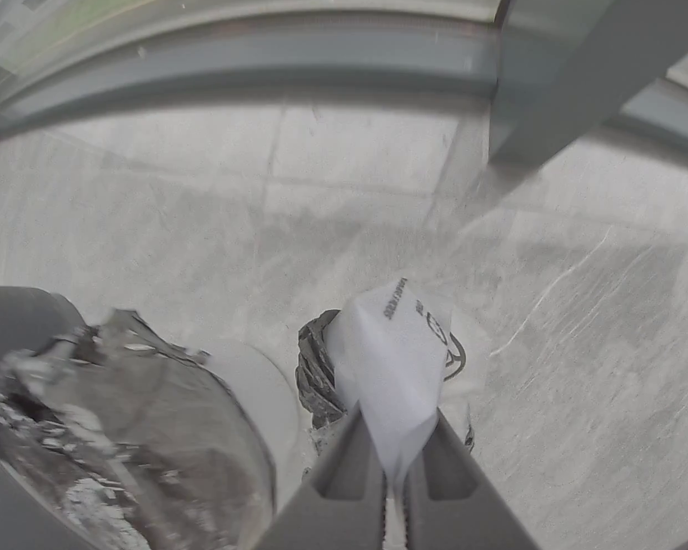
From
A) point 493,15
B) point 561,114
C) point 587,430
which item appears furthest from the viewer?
point 587,430

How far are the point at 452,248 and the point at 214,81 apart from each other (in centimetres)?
36.7

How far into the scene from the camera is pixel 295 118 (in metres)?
0.322

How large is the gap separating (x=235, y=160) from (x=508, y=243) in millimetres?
345

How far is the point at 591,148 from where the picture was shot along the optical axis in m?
0.249

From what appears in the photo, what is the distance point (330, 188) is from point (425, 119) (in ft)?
0.449

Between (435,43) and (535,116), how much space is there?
155mm

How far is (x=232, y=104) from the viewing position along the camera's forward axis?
337 mm

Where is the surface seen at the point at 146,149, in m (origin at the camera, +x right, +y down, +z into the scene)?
(-0.305, -0.176, 0.372)

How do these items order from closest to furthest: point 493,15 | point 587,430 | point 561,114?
point 561,114 < point 493,15 < point 587,430

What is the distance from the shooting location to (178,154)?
35.9 centimetres

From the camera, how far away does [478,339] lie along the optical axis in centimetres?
29.5

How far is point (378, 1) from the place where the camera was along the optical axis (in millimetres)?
235

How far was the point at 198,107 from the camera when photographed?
1.144 feet

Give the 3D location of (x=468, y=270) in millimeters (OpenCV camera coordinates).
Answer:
(134, -2, 294)

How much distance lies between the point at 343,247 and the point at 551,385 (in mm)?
296

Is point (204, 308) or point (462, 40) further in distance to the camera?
point (204, 308)

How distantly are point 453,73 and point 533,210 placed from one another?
0.177 metres

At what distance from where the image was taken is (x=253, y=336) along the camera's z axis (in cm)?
34.9

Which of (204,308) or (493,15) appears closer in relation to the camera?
(493,15)

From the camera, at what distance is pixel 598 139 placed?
24.5 centimetres

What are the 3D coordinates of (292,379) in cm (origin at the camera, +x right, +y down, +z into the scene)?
(-6.4, 12.7, 34.6)

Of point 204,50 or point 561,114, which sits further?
point 204,50
